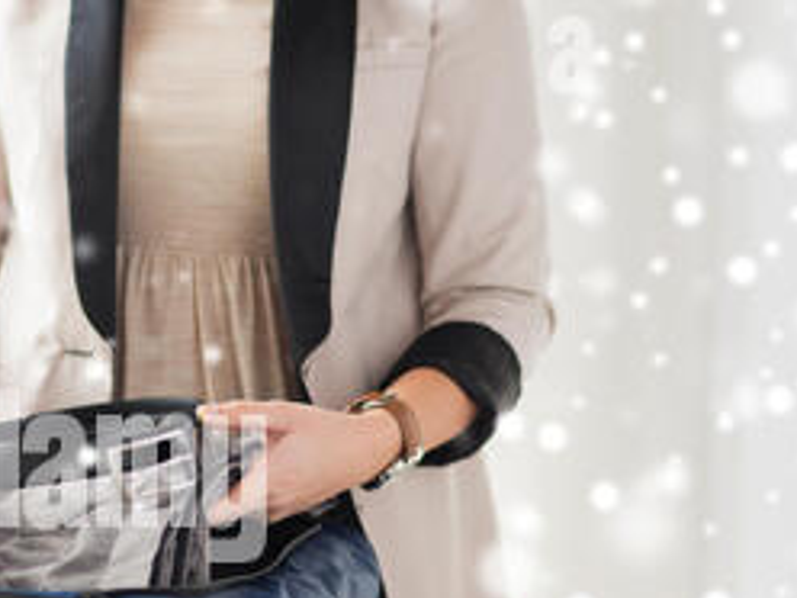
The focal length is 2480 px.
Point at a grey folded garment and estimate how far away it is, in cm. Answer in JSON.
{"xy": [27, 512], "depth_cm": 178.6}
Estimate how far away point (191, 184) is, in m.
2.31
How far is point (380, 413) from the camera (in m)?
2.10
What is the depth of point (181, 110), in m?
2.30
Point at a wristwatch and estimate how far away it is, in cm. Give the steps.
Location: (403, 432)
Opposite edges: (384, 393), (406, 471)
Apparent size = √((406 − 384)² + (471 − 393)²) = 81 px
Real size ≈ 6.9 cm
Depth = focal length × real size / apparent size = 2480 × 6.9 / 81 = 211.3 cm
